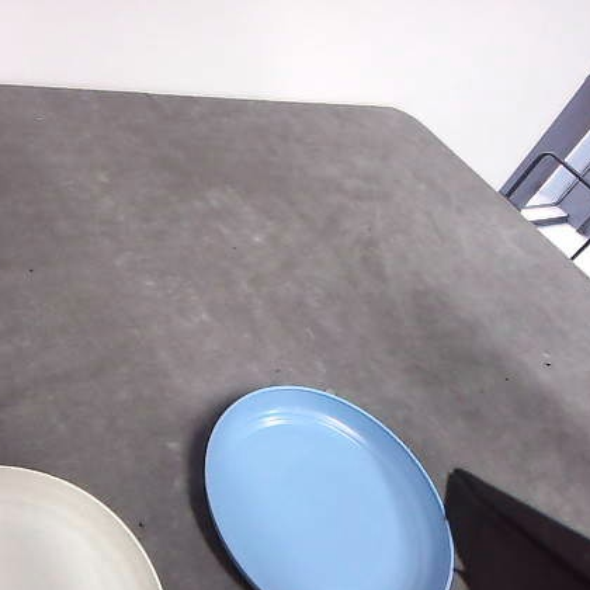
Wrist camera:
1. How far is the blue plate near (329, 513) displaced sideways from the gripper fingers? Use cm.
Looks like 8.6 cm right.
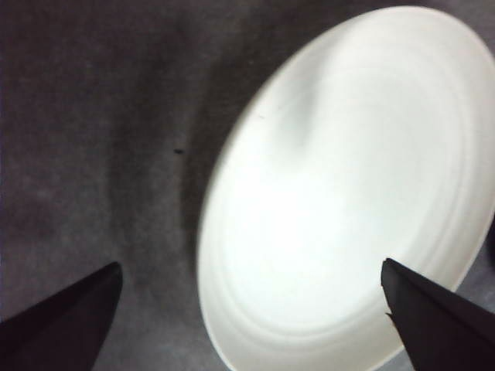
2. How far is the white plate near (354, 164) displaced sideways from the gripper fingers? Use cm.
Looks like 5.5 cm right.
